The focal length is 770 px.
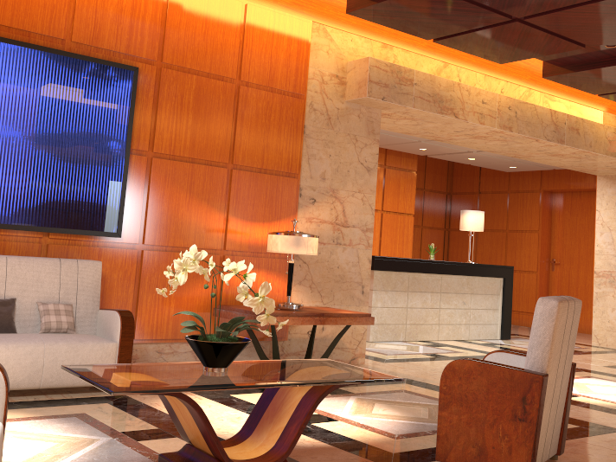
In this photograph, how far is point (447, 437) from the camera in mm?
4193

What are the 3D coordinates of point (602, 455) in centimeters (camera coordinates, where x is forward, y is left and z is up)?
(474, -181, -138)

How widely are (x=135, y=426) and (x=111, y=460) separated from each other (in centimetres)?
75

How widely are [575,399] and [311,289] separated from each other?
2.69 metres

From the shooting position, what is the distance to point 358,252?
815 cm

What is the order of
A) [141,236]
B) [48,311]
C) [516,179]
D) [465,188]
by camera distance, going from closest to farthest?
1. [48,311]
2. [141,236]
3. [516,179]
4. [465,188]

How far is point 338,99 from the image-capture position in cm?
795

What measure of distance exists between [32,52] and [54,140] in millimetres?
705

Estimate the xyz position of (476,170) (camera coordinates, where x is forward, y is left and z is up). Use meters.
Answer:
(16.26, -3.61, 1.30)

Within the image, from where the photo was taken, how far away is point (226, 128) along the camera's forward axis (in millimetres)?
7120

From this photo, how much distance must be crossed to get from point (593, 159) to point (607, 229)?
1.93 metres

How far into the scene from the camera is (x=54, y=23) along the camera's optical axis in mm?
6170

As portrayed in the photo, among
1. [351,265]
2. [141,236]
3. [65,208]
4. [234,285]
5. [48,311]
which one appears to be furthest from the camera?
[351,265]

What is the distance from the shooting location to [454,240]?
54.6 ft

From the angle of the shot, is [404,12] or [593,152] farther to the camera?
[593,152]

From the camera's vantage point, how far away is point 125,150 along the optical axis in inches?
256

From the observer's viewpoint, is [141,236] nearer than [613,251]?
Yes

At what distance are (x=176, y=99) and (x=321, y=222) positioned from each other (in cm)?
198

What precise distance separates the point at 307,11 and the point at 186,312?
4668 mm

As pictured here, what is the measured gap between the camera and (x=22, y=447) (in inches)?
164

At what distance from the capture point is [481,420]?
4.10m

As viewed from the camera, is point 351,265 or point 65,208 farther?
point 351,265

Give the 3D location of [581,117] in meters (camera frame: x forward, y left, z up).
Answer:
(10.54, -3.86, 1.60)
